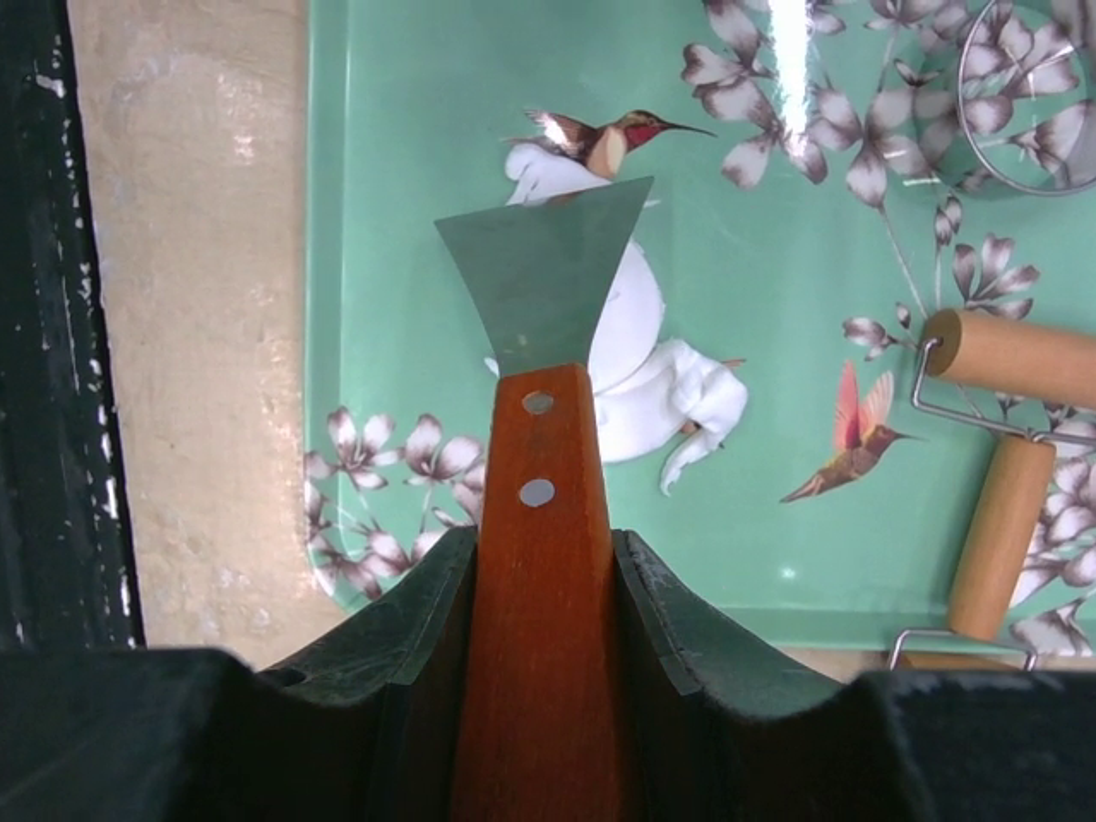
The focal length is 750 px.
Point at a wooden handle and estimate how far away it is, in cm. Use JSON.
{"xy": [1021, 470], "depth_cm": 31.6}
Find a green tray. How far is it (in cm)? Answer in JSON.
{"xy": [804, 274], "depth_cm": 31.8}
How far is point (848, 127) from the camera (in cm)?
30.7
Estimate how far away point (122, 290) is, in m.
0.306
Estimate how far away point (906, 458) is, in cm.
33.7
